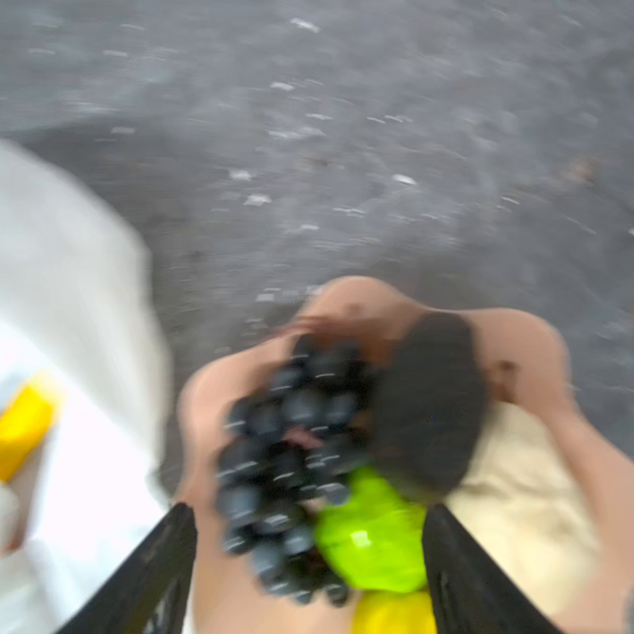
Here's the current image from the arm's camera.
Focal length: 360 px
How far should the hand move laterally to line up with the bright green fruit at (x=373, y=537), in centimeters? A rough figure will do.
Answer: Right by 3 centimeters.
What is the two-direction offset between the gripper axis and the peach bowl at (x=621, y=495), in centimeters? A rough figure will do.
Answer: Right by 15 centimeters, down by 6 centimeters.
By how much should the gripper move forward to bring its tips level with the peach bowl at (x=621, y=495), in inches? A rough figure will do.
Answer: Around 2 inches.
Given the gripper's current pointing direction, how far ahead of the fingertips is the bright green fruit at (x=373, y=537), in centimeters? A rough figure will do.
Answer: Around 4 centimeters.
